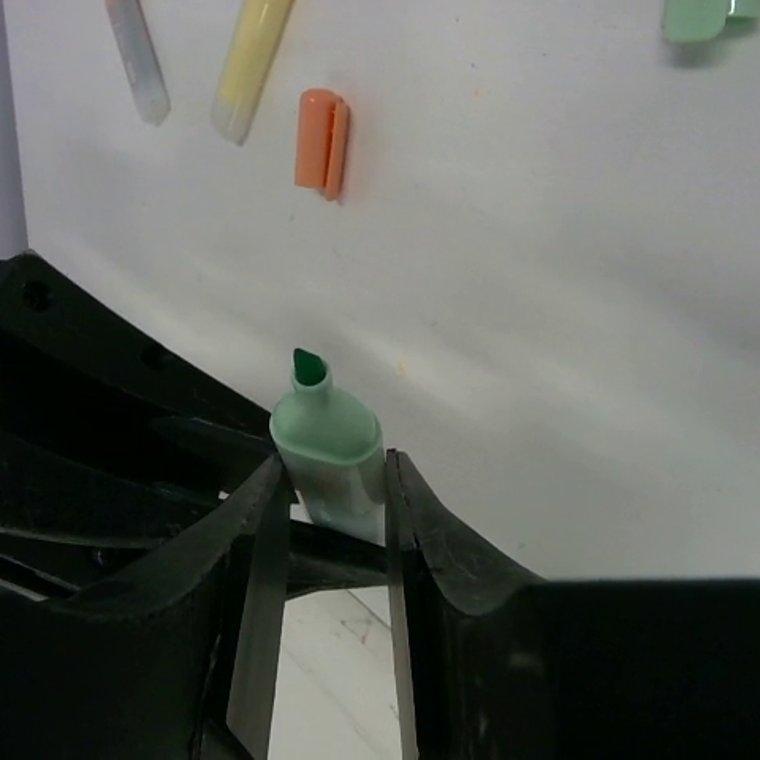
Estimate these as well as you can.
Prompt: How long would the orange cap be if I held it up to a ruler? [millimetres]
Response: roughly 39 mm

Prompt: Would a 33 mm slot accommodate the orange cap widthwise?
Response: yes

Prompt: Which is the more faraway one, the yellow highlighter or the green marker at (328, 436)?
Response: the yellow highlighter

